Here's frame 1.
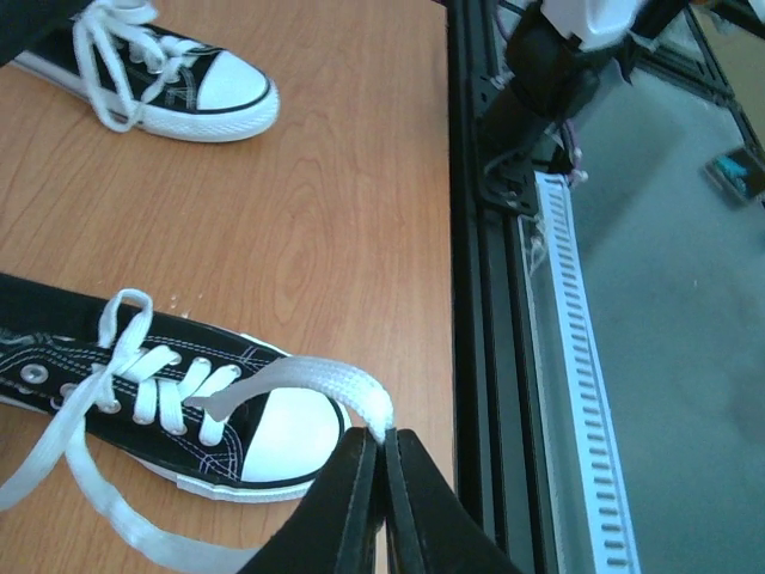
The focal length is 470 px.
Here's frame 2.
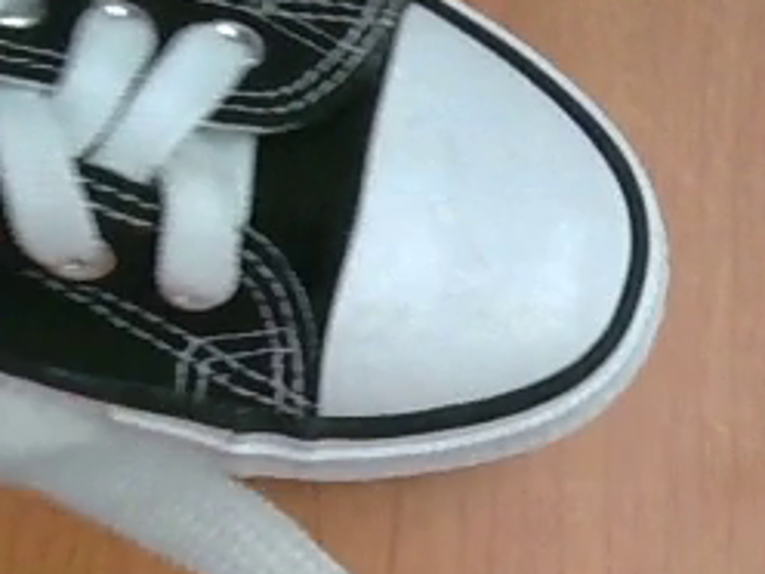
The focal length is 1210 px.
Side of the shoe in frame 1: left.
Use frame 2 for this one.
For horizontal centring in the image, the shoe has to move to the right.
